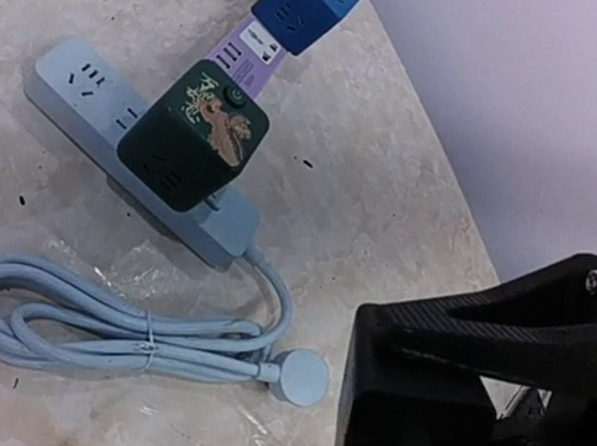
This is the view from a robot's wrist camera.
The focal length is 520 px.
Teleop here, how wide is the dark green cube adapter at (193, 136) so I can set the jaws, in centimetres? 7.4 centimetres.
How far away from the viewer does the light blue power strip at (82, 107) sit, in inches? 10.7 inches.
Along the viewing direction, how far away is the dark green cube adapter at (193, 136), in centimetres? 24.8 centimetres.
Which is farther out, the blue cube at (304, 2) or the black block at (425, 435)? The blue cube.
